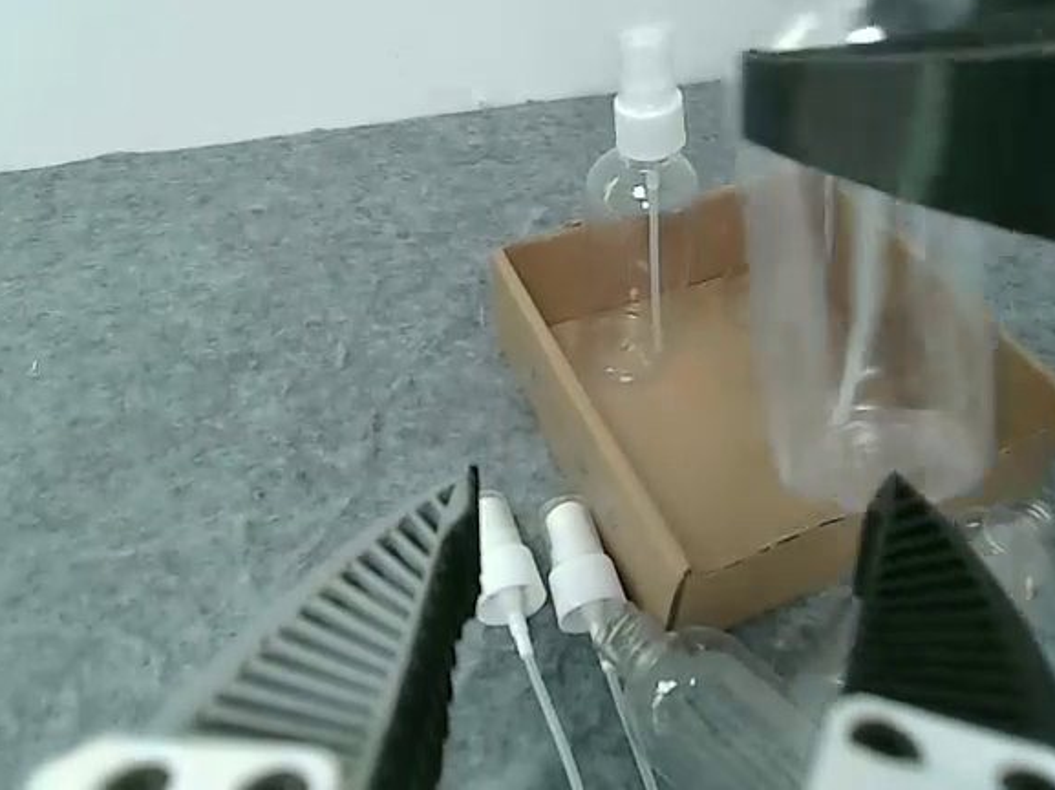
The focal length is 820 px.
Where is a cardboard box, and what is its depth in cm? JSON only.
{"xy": [710, 542], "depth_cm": 29.7}
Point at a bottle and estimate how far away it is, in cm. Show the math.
Location: (640, 187)
Edges: (585, 201), (689, 207)
Apparent size = sqrt((689 - 585)^2 + (207 - 201)^2) = 104 px
Actual size: about 3.8 cm
Depth = focal length * actual size / apparent size = 820 * 3.8 / 104 = 30.0 cm
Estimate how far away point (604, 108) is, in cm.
51.4
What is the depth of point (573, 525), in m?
0.282
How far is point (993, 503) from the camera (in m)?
0.296
